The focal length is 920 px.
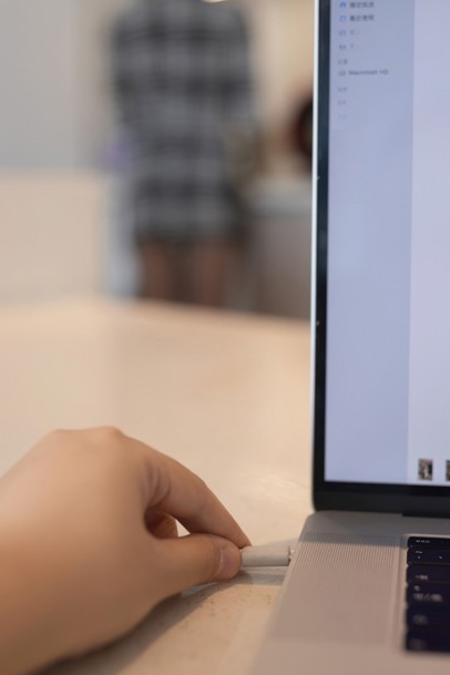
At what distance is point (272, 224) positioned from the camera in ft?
9.27

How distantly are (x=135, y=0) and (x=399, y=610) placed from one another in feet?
10.6

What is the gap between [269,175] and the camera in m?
3.27

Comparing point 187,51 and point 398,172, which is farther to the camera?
point 187,51

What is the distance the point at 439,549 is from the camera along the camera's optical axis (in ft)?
1.33

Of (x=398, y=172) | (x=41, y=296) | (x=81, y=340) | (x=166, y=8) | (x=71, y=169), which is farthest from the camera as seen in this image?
(x=71, y=169)

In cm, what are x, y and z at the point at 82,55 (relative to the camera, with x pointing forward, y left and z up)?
(338, 53, 104)

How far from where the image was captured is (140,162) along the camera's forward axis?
277 cm

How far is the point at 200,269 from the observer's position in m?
2.79

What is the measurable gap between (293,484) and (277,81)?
2.96 meters

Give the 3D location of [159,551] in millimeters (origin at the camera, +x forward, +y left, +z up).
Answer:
(369, 26, -85)

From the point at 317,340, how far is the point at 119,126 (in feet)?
8.57

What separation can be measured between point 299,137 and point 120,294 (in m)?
0.82

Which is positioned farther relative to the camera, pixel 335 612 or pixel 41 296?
pixel 41 296

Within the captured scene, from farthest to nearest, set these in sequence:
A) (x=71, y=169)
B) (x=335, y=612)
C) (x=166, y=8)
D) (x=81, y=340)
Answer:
(x=71, y=169)
(x=166, y=8)
(x=81, y=340)
(x=335, y=612)

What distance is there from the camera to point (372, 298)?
0.44m

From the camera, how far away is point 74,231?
1421 millimetres

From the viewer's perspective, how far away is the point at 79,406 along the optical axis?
0.78m

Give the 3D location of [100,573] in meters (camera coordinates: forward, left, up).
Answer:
(0.33, 0.04, -0.08)

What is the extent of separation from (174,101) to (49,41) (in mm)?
923

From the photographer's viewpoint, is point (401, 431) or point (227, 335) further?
point (227, 335)

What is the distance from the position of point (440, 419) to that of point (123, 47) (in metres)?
2.43

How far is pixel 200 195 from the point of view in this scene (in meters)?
2.74
